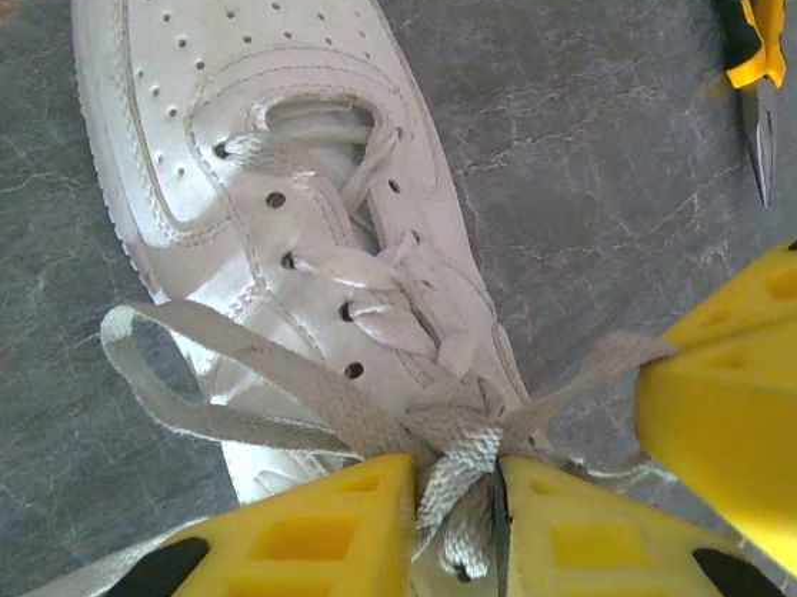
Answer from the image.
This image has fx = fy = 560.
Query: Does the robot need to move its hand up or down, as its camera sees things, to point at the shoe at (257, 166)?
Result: Up
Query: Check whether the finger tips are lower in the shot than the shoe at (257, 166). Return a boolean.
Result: True
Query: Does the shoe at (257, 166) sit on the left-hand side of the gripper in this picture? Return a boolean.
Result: True
